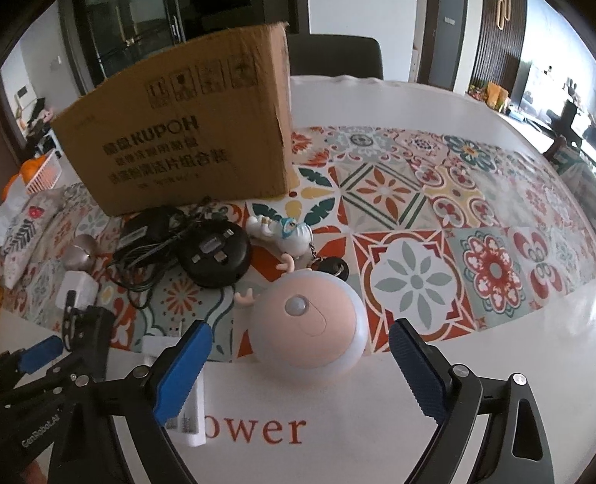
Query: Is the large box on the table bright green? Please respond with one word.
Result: No
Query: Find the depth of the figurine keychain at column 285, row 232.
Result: 0.163 m
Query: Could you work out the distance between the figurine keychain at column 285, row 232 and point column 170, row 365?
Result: 0.113 m
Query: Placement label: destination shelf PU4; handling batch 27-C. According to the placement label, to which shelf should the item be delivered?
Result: Shelf PU4
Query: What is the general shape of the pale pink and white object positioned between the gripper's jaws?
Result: Round and dome-like
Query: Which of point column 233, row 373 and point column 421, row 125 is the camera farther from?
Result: Point column 421, row 125
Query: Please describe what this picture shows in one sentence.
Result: A gripper with blue pads reaches towards a pale pink and white object on a table with a patterned tile design, where a cardboard box, a small figurine keychain and black cables are also visible.
